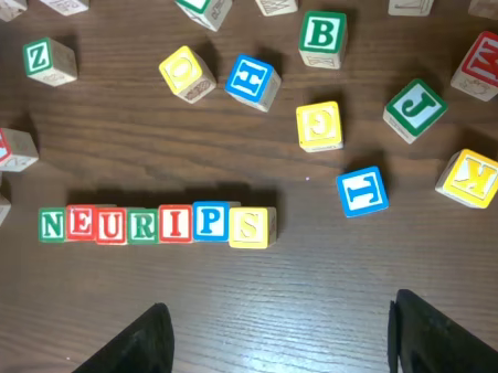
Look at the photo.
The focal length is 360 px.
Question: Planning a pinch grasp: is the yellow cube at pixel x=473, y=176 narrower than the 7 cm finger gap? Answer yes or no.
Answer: Yes.

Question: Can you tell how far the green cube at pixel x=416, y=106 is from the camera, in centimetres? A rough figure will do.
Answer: Roughly 24 cm.

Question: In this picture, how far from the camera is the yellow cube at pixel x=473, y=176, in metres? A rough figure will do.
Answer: Roughly 0.23 m.

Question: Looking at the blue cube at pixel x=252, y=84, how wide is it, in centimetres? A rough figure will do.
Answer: Roughly 4 cm.

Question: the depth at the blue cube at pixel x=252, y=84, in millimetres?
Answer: Roughly 269 mm.

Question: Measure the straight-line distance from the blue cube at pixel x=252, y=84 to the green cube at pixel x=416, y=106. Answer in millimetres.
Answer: Roughly 119 mm.

